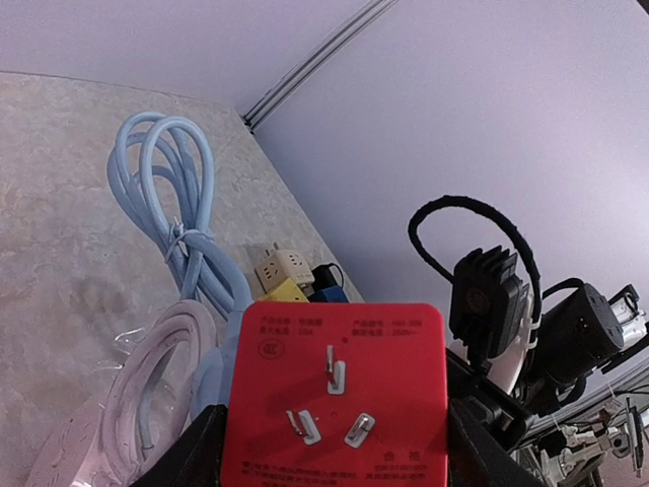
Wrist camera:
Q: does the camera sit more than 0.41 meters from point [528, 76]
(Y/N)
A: Y
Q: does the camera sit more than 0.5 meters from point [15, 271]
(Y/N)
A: N
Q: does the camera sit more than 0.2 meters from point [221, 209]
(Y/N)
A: Y
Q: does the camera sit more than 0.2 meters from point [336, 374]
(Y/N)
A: N
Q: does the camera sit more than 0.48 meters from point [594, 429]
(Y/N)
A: Y
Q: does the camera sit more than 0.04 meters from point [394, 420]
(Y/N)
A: Y
